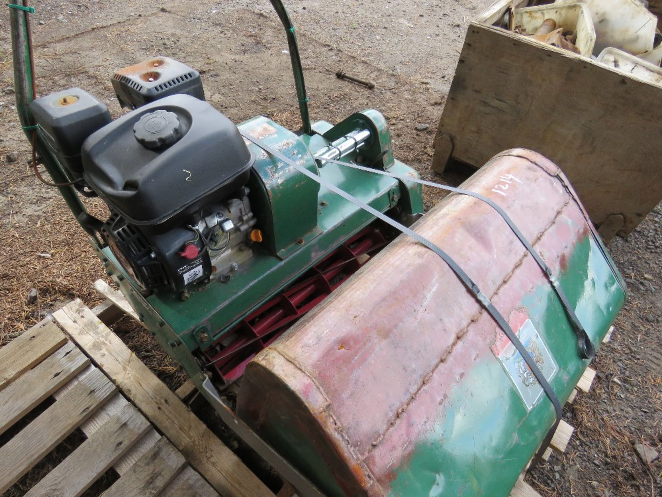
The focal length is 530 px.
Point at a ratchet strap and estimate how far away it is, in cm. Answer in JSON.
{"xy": [451, 265], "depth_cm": 72.3}
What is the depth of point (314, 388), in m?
0.59
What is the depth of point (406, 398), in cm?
63.0
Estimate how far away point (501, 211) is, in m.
0.80
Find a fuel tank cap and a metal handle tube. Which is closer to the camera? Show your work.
Fuel tank cap: at (157, 129), depth: about 66.9 cm
Metal handle tube: at (27, 116), depth: about 74.1 cm
Comparison: 66.9 < 74.1
Closer to the camera: fuel tank cap
